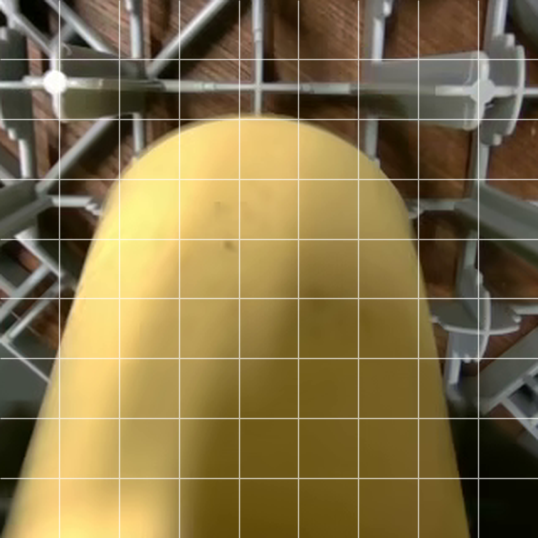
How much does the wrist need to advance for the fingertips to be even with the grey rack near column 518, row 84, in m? 0.084 m
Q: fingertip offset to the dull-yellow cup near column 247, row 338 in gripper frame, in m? 0.001 m right, 0.027 m up and 0.010 m back
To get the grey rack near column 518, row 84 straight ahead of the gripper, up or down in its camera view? up
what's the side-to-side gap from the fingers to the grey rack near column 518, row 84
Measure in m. 0.076 m right
